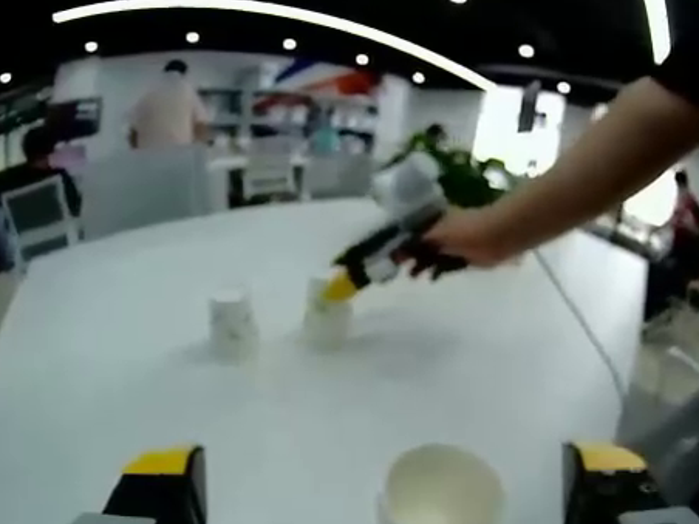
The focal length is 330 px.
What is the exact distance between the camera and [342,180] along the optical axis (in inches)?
121.72

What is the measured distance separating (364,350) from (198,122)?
2.379 metres

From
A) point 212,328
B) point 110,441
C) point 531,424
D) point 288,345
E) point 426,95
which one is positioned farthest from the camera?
point 426,95

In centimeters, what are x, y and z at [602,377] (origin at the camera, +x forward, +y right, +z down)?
(38.8, 40.4, 17.2)

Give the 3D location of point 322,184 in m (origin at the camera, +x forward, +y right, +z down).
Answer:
(2.994, -0.254, -0.718)

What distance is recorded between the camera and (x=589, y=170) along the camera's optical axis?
0.842ft

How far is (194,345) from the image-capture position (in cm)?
41.4

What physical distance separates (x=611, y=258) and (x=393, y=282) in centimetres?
118.6

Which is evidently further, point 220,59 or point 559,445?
point 220,59

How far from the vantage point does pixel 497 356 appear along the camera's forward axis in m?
0.438

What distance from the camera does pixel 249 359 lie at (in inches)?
15.74

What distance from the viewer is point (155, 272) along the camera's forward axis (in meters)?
0.619

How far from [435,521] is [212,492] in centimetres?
20.6

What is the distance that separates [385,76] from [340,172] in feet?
13.317

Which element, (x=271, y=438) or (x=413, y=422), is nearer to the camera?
(x=271, y=438)

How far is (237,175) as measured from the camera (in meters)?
2.755

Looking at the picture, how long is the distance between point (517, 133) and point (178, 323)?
7.942 feet

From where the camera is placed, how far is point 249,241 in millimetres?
818

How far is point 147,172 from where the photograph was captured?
0.923 meters

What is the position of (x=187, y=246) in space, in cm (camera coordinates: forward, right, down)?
(76.9, -41.1, -5.1)

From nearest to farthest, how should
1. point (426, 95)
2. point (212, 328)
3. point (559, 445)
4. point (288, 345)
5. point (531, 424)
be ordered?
point (559, 445)
point (531, 424)
point (212, 328)
point (288, 345)
point (426, 95)

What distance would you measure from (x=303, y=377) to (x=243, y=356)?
8.8cm

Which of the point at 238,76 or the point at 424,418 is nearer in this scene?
the point at 424,418
